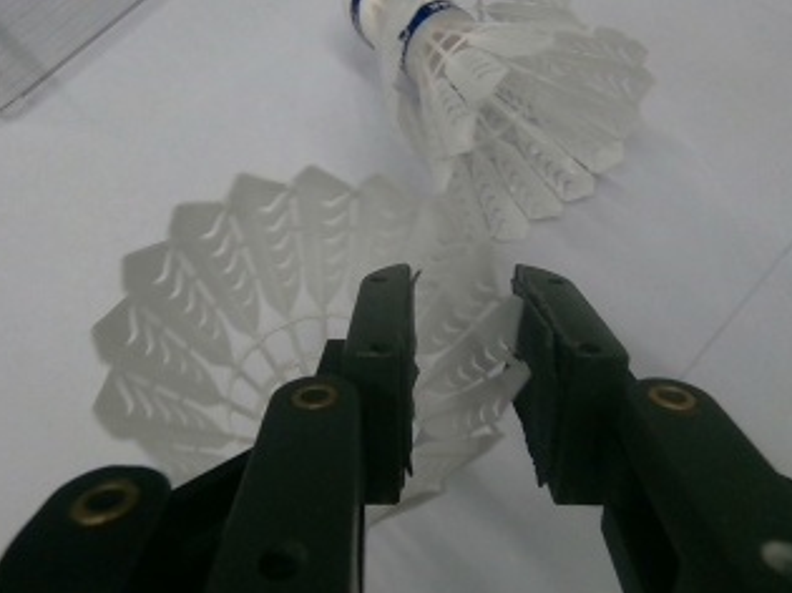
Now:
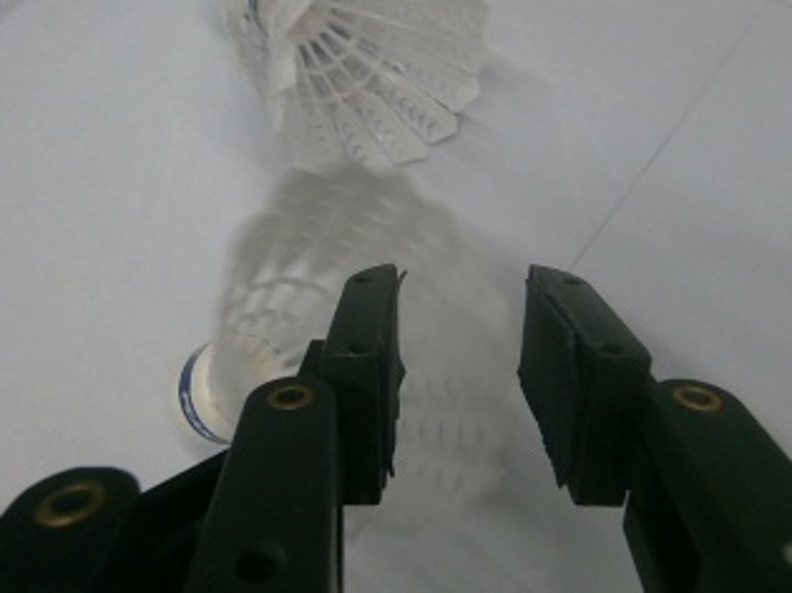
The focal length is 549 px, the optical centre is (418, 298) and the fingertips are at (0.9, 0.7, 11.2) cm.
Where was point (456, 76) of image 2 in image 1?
[600, 138]
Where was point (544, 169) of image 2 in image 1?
[682, 241]
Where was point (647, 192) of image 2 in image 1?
[788, 273]
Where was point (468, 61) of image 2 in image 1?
[616, 125]
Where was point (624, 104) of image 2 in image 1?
[770, 180]
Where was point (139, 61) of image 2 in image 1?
[268, 86]
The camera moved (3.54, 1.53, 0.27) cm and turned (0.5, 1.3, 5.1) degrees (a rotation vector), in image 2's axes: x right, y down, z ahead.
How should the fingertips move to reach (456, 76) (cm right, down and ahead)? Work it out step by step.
In image 1: (600, 138)
Lens distortion: small
Without the rotation = (600, 138) rotated by (-0.5, -1.3, -5.1) degrees = (571, 129)
Disparity in x = 571 - 456 = 115 px
Pixels from centre = 571 - 418 = 153 px
Depth = (focal length · move right - pixels from centre · move ahead) / disparity = (549 · 3.54 - 153 · 0.27) / 115 = (1943.46 - 41.31) / 115 = 1902.15 / 115 = 16.5 cm
Right of the camera = (x - centre x) · depth / focal length = (456 - 418) · 16.5 / 549 = 1.1 cm
Down from the camera = (y - centre y) · depth / focal length = (76 - 298) · 16.5 / 549 = -6.7 cm
From the fingertips = (right, down, depth) - fingertips = (1.1, -6.7, 16.5) - (0.9, 0.7, 11.2) = (0.2, -7.4, 5.3) cm
Between the fingers? no
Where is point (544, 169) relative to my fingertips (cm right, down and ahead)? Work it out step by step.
In image 1: (682, 241)
Lens distortion: small
Without the rotation = (682, 241) rotated by (-0.5, -1.3, -5.1) degrees = (661, 224)
Disparity in x = 661 - 544 = 117 px
Pixels from centre = 661 - 418 = 243 px
Depth = (focal length · move right - pixels from centre · move ahead) / disparity = (549 · 3.54 - 243 · 0.27) / 117 = (1943.46 - 65.61) / 117 = 1877.85 / 117 = 16.1 cm
Right of the camera = (x - centre x) · depth / focal length = (544 - 418) · 16.1 / 549 = 3.7 cm
Down from the camera = (y - centre y) · depth / focal length = (169 - 298) · 16.1 / 549 = -3.8 cm
From the fingertips = (right, down, depth) - fingertips = (3.7, -3.8, 16.1) - (0.9, 0.7, 11.2) = (2.8, -4.5, 4.9) cm
Between the fingers? no
